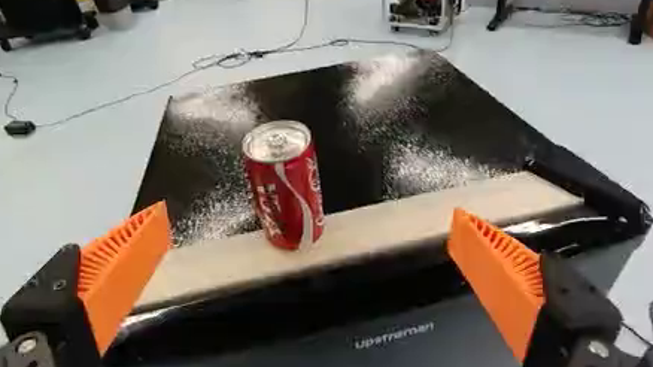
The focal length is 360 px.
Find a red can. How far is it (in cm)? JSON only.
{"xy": [285, 184], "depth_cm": 27.1}
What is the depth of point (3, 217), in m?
1.578
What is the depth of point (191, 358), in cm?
28.9
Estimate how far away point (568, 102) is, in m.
1.869
